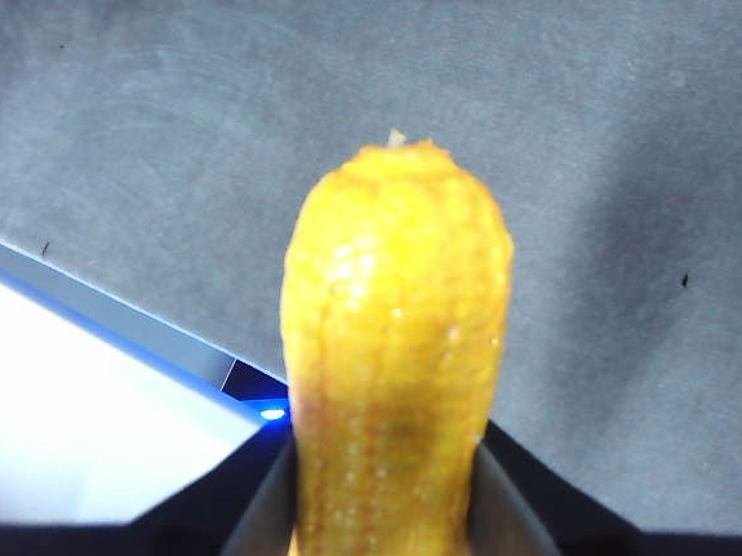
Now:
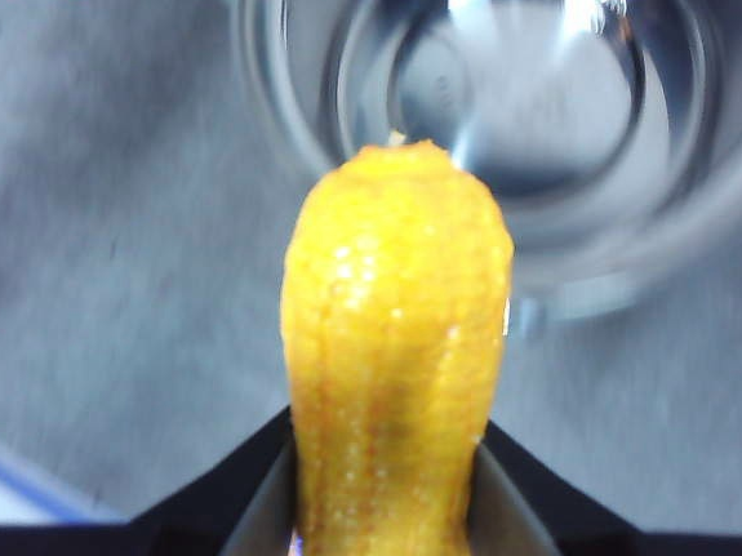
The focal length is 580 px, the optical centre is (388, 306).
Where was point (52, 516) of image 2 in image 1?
[1, 279]
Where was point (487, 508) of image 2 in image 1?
on the gripper
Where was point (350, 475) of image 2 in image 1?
moved
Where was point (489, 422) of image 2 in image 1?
on the gripper
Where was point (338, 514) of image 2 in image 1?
moved
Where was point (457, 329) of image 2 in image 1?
moved
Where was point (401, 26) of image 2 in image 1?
out of view
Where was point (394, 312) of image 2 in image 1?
moved
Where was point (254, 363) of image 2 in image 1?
[208, 89]
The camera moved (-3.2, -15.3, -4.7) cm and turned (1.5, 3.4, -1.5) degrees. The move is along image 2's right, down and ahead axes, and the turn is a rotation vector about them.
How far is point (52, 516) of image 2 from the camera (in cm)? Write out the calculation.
In image 1: (1, 279)
Lens distortion: small
Corrected for the turn = (1, 279) rotated by (-1.5, -3.4, 1.5) degrees = (-50, 282)
Shift in y = 282 - 516 = -234 px
Pixels from centre = 282 - 306 = -24 px
Depth = (focal length * move down - pixels from centre * move ahead) / shift = (580 * (-15.3) - (-24) * (-4.7)) / (-234) = (-8874 - 112.8) / (-234) = -8986.8 / (-234) = 38.4 cm
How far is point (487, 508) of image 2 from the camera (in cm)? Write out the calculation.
In image 1: it moves with the camera, so can't triangulate
Depth ~ 10.6 cm
